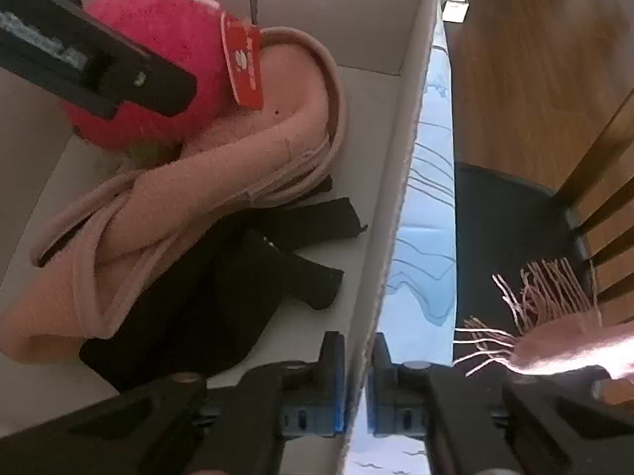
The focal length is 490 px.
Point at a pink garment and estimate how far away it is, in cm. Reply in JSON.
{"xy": [266, 157], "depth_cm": 20.9}
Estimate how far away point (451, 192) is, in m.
0.283
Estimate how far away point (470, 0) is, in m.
1.532
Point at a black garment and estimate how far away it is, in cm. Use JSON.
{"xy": [207, 311], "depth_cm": 21.7}
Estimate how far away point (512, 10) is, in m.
1.530
